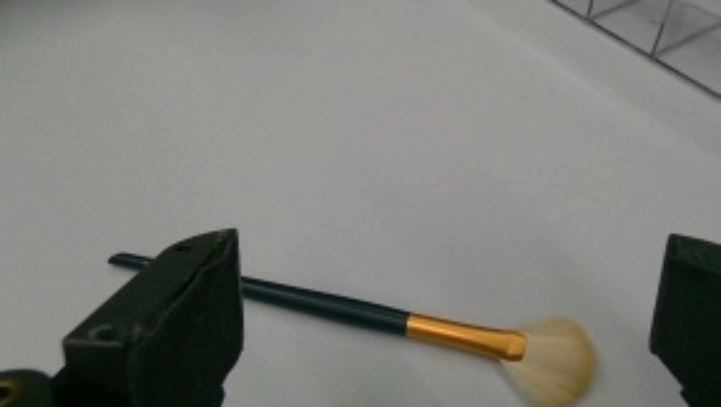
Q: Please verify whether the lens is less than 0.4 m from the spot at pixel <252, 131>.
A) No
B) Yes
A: B
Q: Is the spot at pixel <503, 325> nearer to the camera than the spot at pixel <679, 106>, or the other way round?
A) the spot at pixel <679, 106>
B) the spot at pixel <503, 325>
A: B
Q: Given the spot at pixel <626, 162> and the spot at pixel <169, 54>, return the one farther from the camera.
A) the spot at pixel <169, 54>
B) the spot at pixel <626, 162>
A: A
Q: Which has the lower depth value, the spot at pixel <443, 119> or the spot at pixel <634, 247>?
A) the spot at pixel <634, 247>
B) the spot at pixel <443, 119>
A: A
